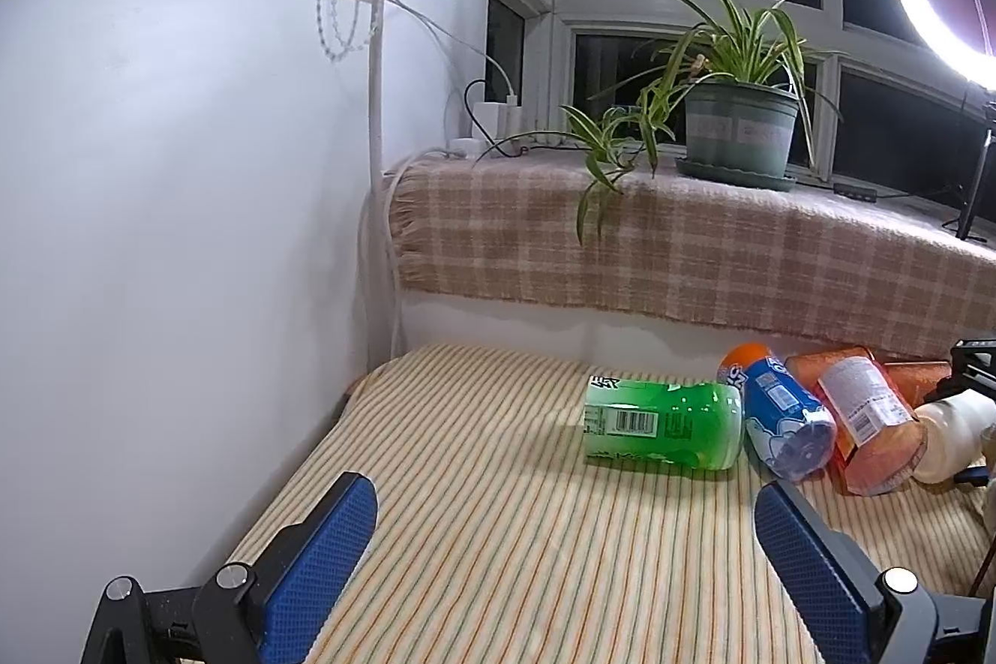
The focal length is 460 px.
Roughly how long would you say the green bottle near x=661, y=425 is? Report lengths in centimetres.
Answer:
Looks like 11.4 cm.
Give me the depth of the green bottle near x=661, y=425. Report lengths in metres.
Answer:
It's roughly 0.319 m from the lens.
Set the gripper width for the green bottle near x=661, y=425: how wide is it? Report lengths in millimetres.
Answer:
Close to 58 mm.
